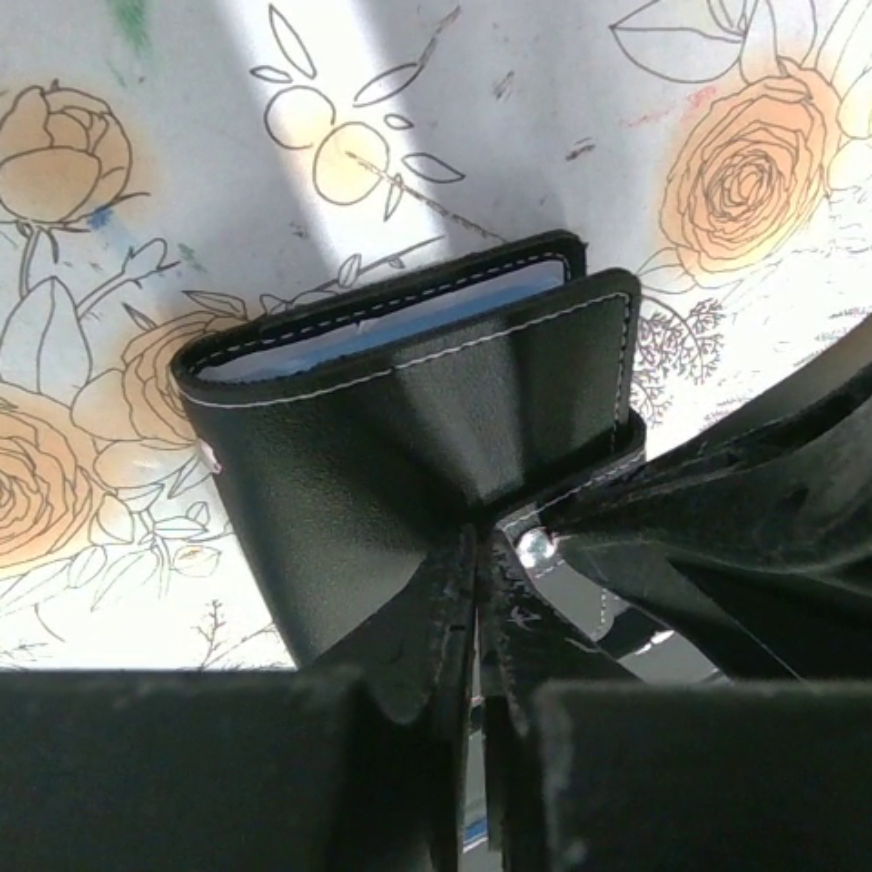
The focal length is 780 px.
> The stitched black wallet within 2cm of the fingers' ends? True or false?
false
